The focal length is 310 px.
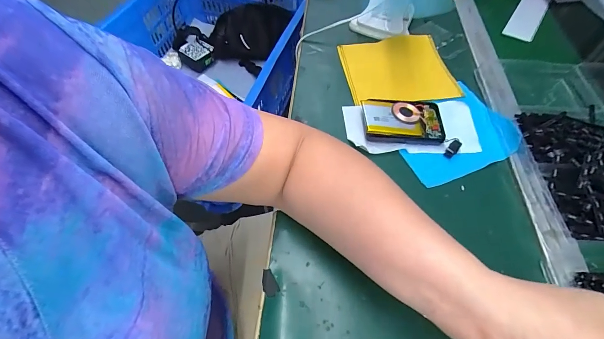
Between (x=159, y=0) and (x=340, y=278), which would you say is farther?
(x=159, y=0)

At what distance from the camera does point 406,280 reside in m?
0.229

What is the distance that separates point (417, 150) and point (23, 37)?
39.7cm

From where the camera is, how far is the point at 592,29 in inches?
26.09

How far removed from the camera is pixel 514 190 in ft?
1.251

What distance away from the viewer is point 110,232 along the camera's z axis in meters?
0.170

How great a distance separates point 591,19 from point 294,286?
0.832 metres

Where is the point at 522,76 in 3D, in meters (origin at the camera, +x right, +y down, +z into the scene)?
(0.361, -0.153, 0.500)

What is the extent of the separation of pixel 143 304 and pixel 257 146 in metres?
0.141

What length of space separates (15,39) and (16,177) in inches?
2.69

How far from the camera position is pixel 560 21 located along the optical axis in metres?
0.658

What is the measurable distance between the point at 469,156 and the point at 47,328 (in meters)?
0.444

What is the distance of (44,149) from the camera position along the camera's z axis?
0.147 m

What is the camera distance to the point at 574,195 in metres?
0.353

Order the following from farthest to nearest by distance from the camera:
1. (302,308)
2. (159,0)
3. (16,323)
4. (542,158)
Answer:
1. (159,0)
2. (542,158)
3. (302,308)
4. (16,323)

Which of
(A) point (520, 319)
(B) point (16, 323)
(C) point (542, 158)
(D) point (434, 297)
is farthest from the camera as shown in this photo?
(C) point (542, 158)

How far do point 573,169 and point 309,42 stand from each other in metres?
0.425

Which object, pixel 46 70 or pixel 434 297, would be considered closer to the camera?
pixel 46 70

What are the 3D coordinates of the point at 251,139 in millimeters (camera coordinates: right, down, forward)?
(-42, -26, 257)

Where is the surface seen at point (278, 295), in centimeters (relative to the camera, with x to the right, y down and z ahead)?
(-2.4, 12.8, 30.8)

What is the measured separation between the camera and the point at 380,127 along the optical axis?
1.356 feet

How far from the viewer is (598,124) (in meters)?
0.420

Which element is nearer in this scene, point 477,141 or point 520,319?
point 520,319
